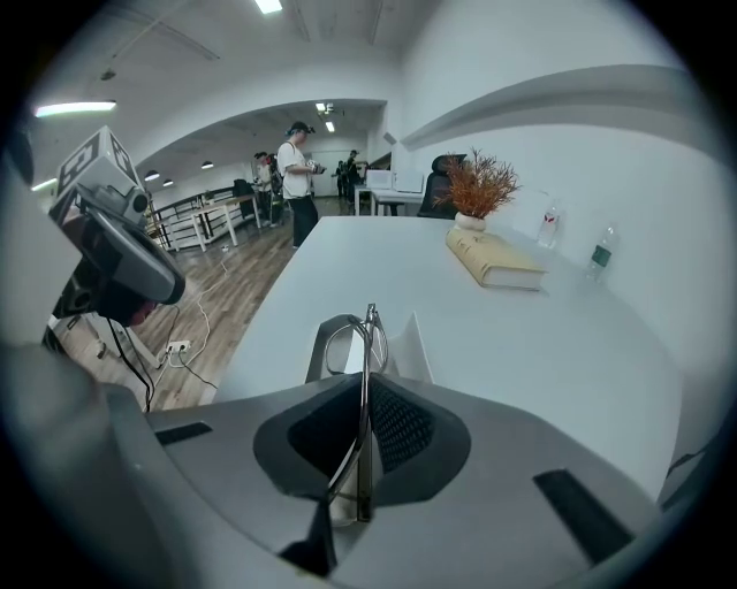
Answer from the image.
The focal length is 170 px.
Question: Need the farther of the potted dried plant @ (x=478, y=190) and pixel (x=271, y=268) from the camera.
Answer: Pixel (x=271, y=268).

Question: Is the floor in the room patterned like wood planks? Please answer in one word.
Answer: Yes

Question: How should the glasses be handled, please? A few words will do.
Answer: Gently, without squeezing the lenses.

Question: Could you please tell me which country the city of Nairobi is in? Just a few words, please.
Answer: It is in Kenya.

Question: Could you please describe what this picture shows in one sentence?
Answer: A wide-angle view from a gripper shows a pair of glasses close to the jaws above a white table with various items on it, in a bright room where a few people are standing in the background.

